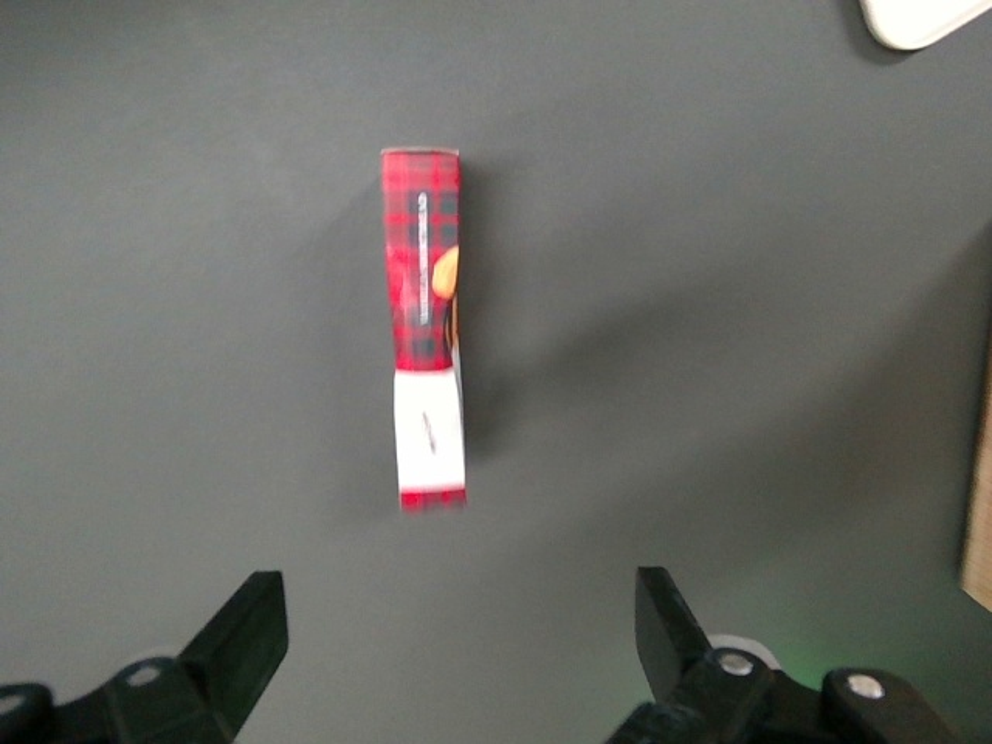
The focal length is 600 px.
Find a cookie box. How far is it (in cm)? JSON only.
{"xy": [427, 346], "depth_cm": 33.8}
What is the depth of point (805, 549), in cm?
53.2
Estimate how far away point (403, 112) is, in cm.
39.2
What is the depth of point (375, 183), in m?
0.403
